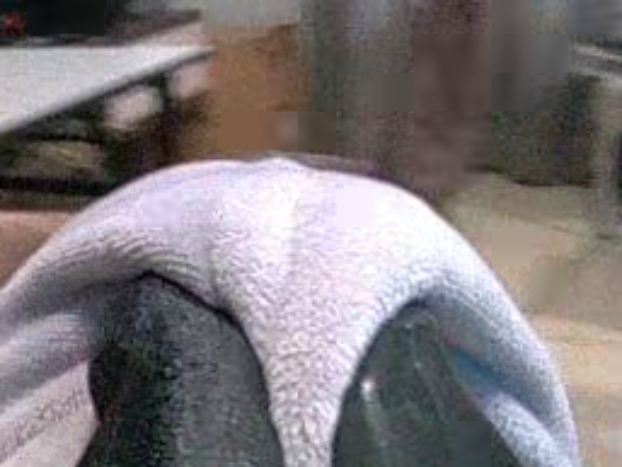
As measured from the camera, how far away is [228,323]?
0.251ft

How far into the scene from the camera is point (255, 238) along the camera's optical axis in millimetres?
82

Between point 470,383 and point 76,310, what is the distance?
1.62 inches

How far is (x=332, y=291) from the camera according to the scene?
7.7cm

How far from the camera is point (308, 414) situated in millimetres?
69

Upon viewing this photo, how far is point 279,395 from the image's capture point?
0.070m

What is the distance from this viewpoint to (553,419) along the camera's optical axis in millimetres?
106

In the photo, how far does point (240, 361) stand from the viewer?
0.072 m

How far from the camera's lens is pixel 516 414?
10.0 cm

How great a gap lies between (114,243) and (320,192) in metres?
0.020

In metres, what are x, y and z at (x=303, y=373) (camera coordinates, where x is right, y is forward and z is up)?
(-0.001, 0.071, -0.010)

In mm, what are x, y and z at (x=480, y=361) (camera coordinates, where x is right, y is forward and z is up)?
(16, 99, -12)

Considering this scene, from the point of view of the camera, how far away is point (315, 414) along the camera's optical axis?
69mm

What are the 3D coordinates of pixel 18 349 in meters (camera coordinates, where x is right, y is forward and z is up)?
(-0.034, 0.112, -0.014)
